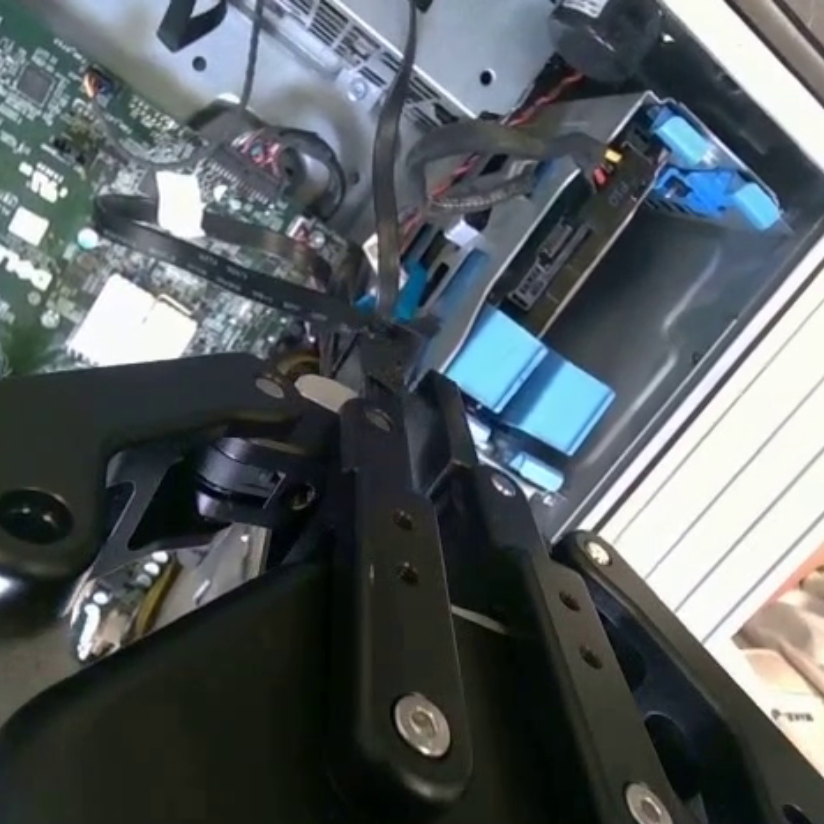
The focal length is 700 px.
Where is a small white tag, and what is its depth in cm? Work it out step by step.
Location: (177, 189)
Edge pixels: (157, 206), (203, 204)
Span in the image = √((203 − 157)² + (206 − 204)²) = 46 px
Real span ≈ 1.3 cm
Depth = focal length × real span ÷ span in the image = 700 × 1.3 ÷ 46 = 19.8 cm
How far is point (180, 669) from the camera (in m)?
0.07
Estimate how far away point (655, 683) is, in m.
0.10
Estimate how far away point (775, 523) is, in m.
0.46
